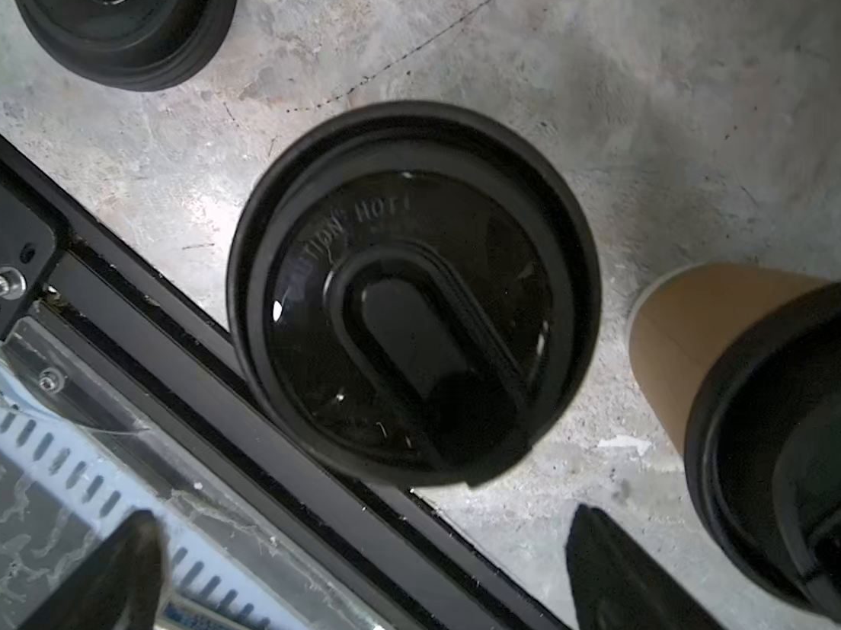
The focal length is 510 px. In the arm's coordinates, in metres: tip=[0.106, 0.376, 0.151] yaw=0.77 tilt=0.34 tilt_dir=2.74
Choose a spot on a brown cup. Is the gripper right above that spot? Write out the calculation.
Brown cup: at (665, 333)
Where the gripper would land: (370, 472)
Gap right in the image ≈ 0.095 m
Gap up in the image ≈ 0.006 m
Image right, in the arm's axes = (cos(yaw), sin(yaw)) = (cos(0.77), sin(0.77)) = (0.718, 0.696)
Image up, in the arm's axes = (-sin(yaw), cos(yaw)) = (-0.696, 0.718)
Move = gap right · image right + gap up · image up = 0.095 · (0.718, 0.696) + 0.006 · (-0.696, 0.718) = (0.064, 0.070) m
Target = tip + move = (0.106, 0.376) + (0.064, 0.070) = (0.170, 0.446) m
Length of the move = √(0.064² + 0.070²) = 0.095 m
Lined up (within 0.02 m)? 0.095 ≥ 0.02, so no
